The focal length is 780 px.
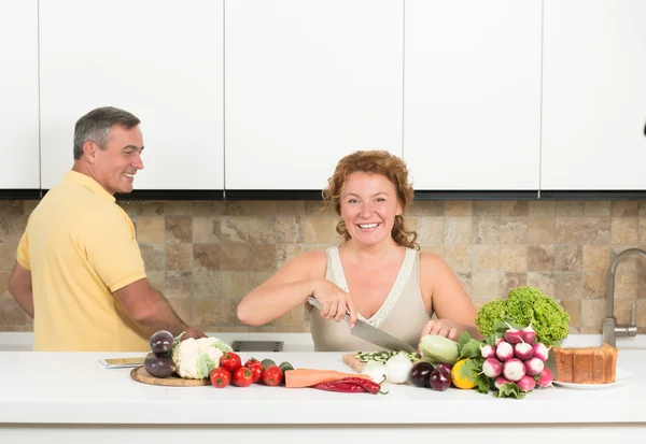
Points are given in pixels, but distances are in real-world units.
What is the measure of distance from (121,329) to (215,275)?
964mm

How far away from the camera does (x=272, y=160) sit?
9.00 ft

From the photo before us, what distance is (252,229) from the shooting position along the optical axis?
317cm

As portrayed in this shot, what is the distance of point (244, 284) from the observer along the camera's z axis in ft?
10.4

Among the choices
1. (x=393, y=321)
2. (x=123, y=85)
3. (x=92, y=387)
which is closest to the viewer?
(x=92, y=387)

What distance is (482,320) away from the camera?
157 centimetres

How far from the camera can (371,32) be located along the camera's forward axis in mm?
2715

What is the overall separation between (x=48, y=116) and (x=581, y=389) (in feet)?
6.64

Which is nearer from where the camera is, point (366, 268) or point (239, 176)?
point (366, 268)

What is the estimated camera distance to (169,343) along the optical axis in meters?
1.55

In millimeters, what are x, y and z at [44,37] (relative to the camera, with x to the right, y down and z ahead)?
(-969, -645, 2705)

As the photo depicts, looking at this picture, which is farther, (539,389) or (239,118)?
(239,118)

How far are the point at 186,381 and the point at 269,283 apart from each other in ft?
2.23

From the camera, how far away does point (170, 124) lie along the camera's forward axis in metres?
2.72

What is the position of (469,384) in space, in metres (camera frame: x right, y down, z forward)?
(0.29, 0.32, 1.52)

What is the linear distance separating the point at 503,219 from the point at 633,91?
725 millimetres

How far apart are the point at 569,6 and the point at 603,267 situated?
3.59 ft

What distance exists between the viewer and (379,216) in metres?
2.21

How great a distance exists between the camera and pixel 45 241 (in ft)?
6.99

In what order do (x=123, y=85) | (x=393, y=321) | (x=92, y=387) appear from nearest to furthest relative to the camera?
1. (x=92, y=387)
2. (x=393, y=321)
3. (x=123, y=85)

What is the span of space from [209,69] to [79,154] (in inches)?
23.6

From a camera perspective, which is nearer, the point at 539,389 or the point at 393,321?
the point at 539,389

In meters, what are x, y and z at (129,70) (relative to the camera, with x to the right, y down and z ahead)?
(-0.67, -0.53, 2.71)
